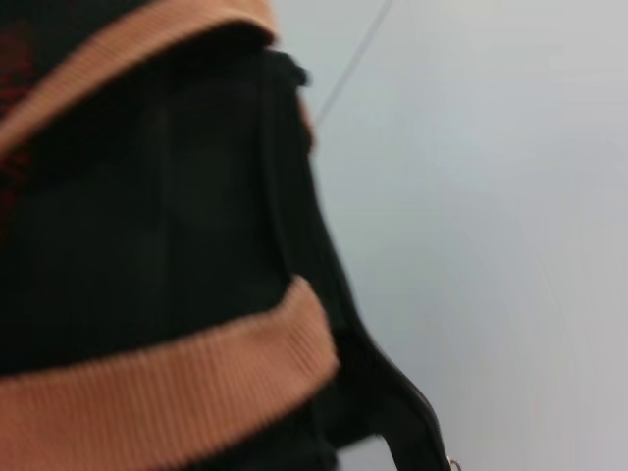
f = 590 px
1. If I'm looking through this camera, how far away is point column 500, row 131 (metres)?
0.504 m
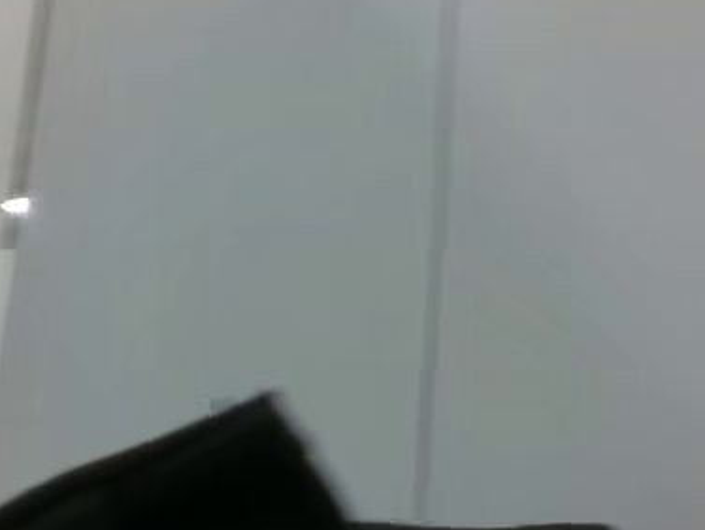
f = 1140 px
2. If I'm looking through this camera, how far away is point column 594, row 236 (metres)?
0.579 m
